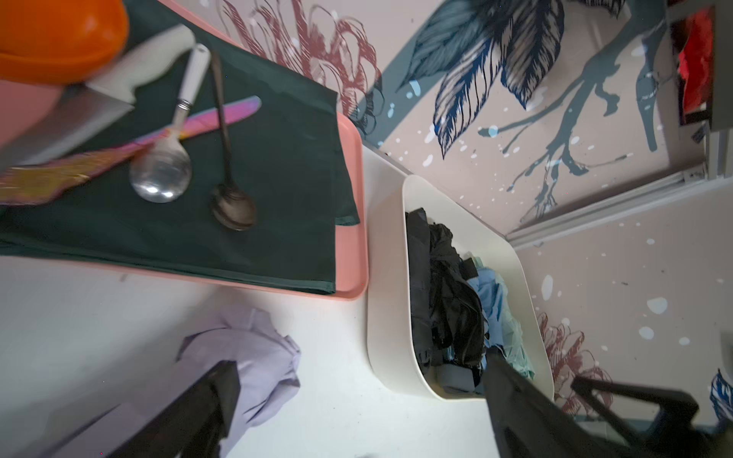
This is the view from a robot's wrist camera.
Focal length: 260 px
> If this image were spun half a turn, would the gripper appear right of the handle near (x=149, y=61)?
No
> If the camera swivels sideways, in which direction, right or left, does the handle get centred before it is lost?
Left
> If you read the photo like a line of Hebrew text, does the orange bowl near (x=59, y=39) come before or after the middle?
After
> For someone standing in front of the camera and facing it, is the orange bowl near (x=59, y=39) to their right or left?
Right
